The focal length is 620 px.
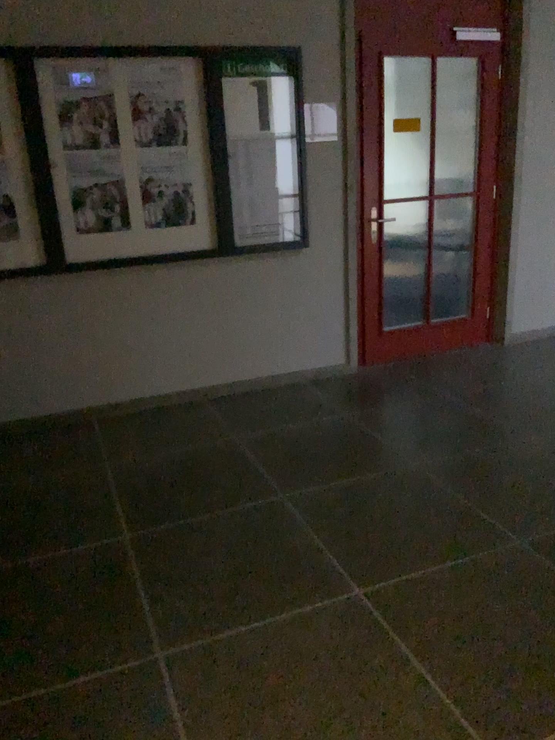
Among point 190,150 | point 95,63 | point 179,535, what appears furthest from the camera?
point 190,150

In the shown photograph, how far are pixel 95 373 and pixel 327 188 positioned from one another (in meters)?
1.81

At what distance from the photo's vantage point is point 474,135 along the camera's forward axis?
425cm

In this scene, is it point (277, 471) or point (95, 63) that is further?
point (95, 63)

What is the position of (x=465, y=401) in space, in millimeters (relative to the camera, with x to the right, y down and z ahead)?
(1104, 233, 3607)

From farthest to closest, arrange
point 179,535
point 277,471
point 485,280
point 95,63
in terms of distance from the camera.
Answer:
point 485,280 > point 95,63 > point 277,471 > point 179,535

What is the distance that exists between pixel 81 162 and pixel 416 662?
2.86m

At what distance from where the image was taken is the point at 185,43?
132 inches

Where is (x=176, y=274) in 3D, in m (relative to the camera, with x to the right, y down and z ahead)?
(-0.59, -0.52, 3.68)

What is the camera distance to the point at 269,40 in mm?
3504

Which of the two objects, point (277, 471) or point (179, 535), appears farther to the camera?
point (277, 471)

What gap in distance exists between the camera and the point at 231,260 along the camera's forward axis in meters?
3.77

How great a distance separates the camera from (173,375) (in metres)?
3.83

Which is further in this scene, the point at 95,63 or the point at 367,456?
the point at 95,63

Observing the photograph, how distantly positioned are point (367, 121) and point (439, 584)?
2895 mm

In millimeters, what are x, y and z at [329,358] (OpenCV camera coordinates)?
(361, -23, 4184)

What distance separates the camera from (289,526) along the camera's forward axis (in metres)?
2.48

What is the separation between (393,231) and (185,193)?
1.48 m

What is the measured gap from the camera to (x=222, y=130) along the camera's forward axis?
3.55 meters

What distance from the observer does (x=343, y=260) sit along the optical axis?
13.2ft

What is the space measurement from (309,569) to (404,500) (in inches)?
24.2

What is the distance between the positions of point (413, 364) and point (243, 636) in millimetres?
2771

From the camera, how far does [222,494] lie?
2756mm
